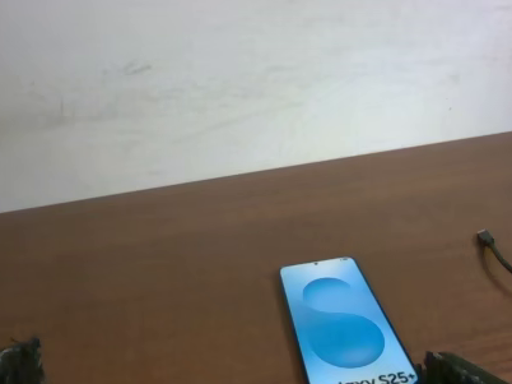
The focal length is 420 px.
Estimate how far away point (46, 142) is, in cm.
58.6
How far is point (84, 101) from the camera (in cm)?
56.6
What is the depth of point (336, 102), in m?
0.607
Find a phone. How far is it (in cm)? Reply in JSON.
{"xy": [361, 374], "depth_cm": 29.0}
